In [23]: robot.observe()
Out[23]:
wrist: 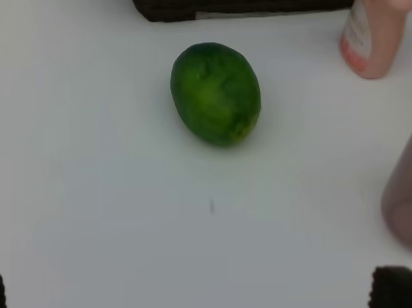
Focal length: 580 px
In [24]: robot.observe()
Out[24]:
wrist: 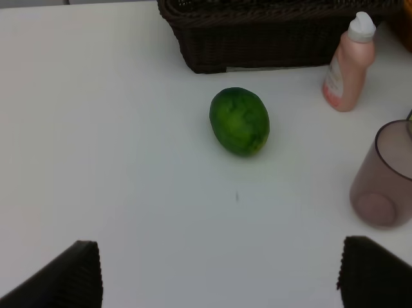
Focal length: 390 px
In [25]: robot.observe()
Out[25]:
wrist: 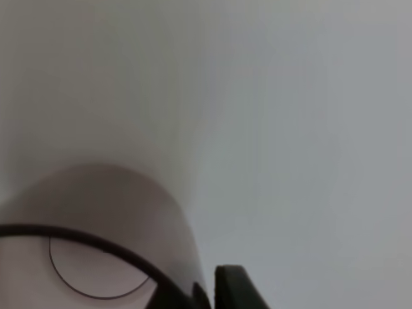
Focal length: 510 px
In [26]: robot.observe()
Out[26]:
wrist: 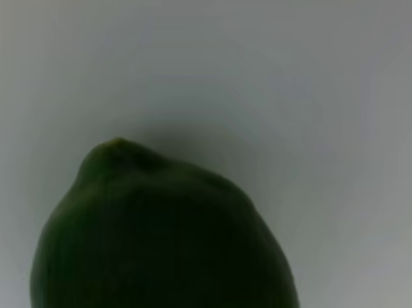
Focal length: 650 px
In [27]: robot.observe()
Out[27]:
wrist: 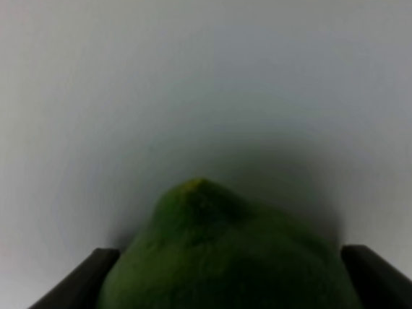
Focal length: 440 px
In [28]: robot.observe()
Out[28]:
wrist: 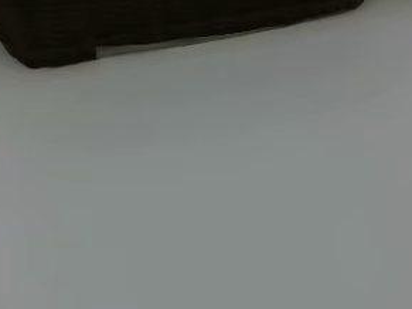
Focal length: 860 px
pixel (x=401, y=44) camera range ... 558 mm
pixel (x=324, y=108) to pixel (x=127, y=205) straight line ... 136 mm
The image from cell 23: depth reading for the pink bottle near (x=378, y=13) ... 450 mm
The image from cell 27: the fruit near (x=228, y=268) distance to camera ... 80 mm
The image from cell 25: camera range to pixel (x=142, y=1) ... 150 mm
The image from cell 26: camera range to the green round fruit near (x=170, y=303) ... 108 mm
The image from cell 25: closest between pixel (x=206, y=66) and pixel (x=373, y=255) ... pixel (x=206, y=66)
